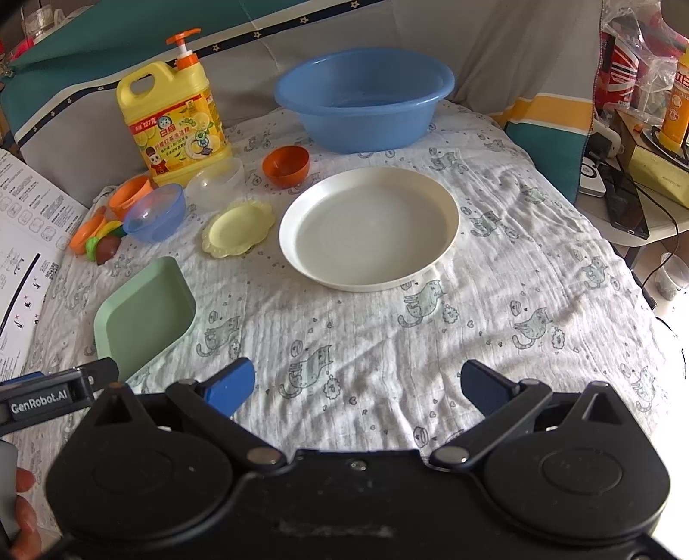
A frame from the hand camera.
### Find the distance between the white plate at (368, 228) and the camera.
1: 1162 millimetres
2: 627 millimetres
3: 339 millimetres
4: 2151 millimetres
3

### Distance of the surface at (243, 140) from the lens?
1: 805 millimetres
2: 492 millimetres
3: 301 millimetres
4: 184 millimetres
2

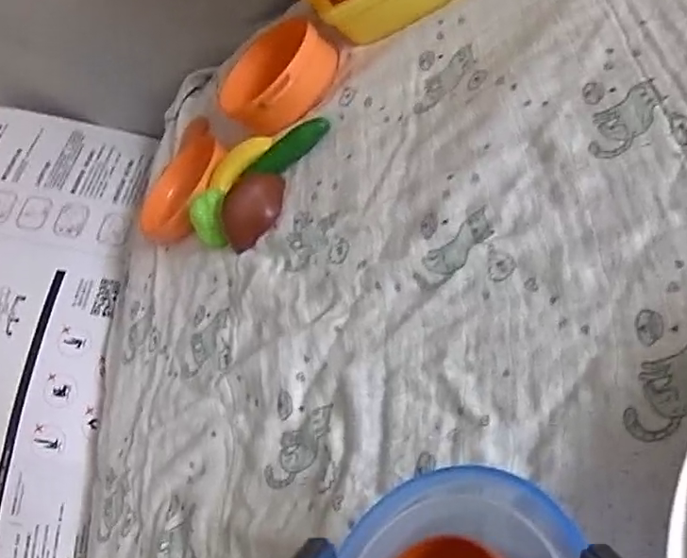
### Find the distance between the surface at (585, 358) and the camera.
1: 144 millimetres
2: 251 millimetres
3: 438 millimetres
2

### Distance of the surface at (67, 188) from the lens?
1: 1367 millimetres
2: 362 millimetres
3: 703 millimetres
3

